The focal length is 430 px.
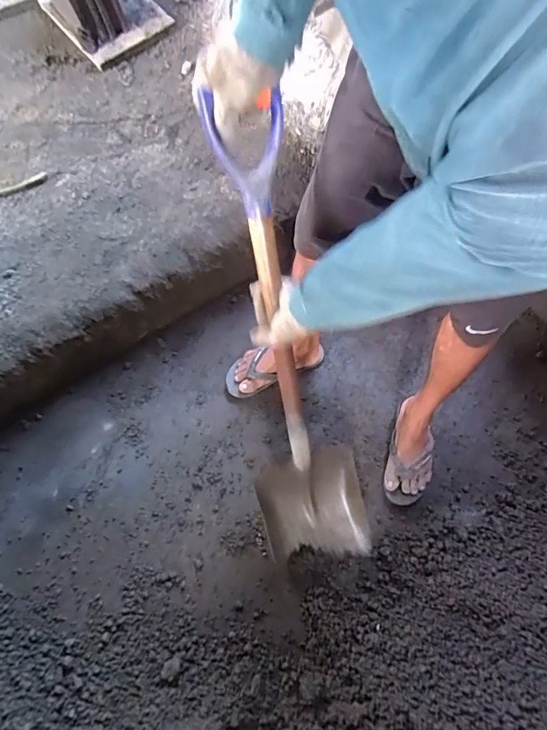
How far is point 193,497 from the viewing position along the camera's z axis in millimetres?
1015

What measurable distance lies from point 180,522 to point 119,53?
1392mm

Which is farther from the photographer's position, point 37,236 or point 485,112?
point 37,236

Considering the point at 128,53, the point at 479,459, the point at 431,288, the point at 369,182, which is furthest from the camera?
the point at 128,53

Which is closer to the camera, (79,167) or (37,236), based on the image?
(37,236)

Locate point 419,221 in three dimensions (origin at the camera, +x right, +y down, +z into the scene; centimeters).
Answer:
(10.0, -9.8, 28.5)

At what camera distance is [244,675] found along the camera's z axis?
851 mm

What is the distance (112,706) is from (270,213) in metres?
0.954

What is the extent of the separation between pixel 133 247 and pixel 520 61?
3.240 ft

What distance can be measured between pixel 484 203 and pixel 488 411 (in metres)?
1.014

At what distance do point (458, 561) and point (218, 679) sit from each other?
1.836ft

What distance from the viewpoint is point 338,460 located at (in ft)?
3.381

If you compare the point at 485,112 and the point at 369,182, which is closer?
the point at 485,112

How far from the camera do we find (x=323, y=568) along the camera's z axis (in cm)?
95.5

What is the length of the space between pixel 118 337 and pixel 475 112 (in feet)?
3.432

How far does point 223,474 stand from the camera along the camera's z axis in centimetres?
103.5

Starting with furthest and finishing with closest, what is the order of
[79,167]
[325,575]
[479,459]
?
[79,167] > [479,459] > [325,575]

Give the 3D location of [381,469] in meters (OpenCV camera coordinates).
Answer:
(0.268, 0.257, 1.039)

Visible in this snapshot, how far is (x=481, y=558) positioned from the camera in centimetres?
92.6

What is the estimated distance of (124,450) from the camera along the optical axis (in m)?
1.061

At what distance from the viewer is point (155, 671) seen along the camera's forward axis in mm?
859

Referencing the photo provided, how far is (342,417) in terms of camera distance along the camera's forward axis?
108.0 cm

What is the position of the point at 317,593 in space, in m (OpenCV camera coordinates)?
(0.098, 0.498, 0.927)
